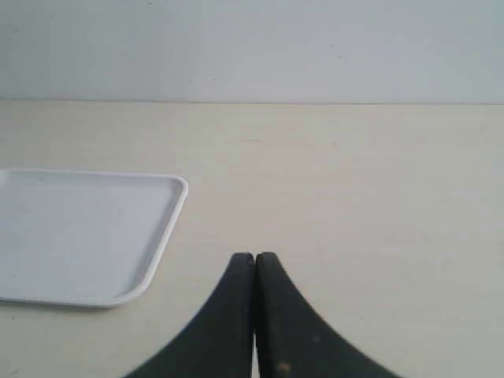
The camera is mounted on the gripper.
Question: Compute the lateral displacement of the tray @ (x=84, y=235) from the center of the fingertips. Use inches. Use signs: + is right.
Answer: -6.6

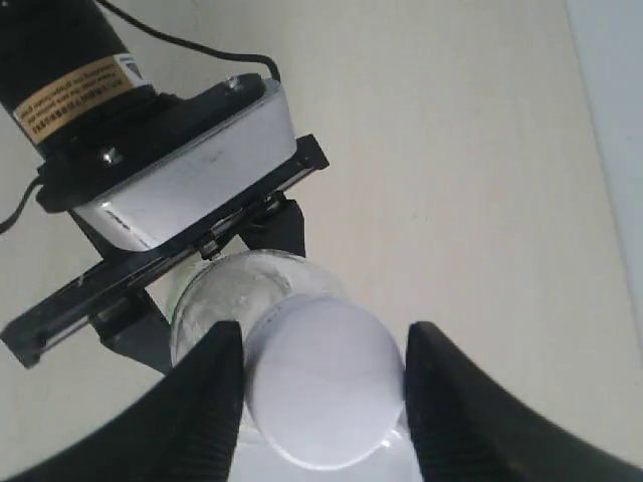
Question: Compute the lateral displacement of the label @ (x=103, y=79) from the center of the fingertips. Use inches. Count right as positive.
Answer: -3.3

